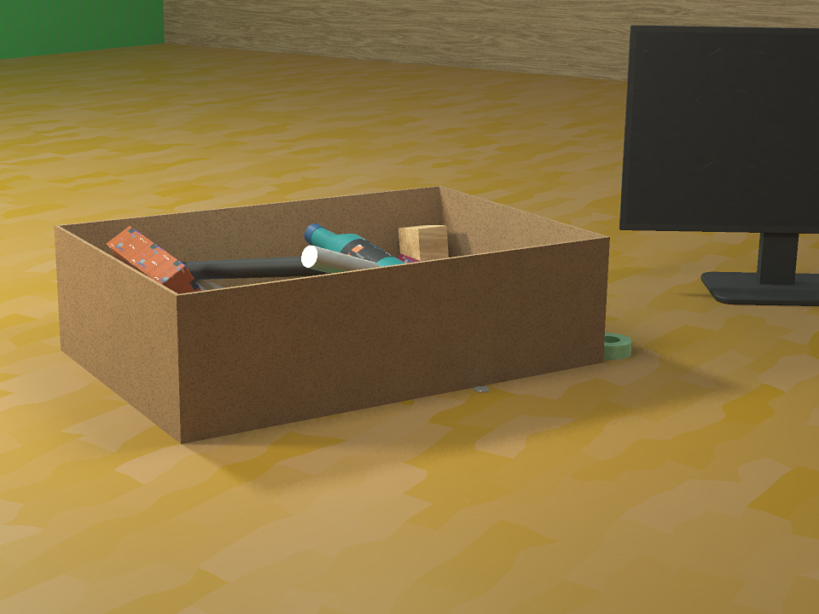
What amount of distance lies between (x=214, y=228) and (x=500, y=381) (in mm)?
469

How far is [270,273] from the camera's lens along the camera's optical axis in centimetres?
180.1

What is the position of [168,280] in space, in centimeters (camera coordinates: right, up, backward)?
(-28.7, 3.1, -169.8)

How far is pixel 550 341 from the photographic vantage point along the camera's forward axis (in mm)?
1828

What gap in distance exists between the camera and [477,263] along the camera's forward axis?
1.74 m

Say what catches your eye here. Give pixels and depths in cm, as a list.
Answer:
- cube [424, 242]: 207.6 cm

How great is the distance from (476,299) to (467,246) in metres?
0.37

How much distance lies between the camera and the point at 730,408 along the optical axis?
1719 mm

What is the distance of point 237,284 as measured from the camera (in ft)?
6.61

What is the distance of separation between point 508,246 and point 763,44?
51.5cm

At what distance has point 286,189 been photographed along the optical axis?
3.01 m

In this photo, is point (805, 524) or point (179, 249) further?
point (179, 249)

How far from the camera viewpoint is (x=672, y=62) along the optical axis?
7.077 feet

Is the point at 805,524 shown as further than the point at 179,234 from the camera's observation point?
No

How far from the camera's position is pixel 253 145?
3564 mm

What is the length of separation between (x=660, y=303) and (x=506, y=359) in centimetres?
46.8

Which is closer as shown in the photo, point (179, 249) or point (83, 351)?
point (83, 351)

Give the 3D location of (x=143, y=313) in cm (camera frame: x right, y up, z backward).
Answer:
(-30.2, -0.7, -162.1)
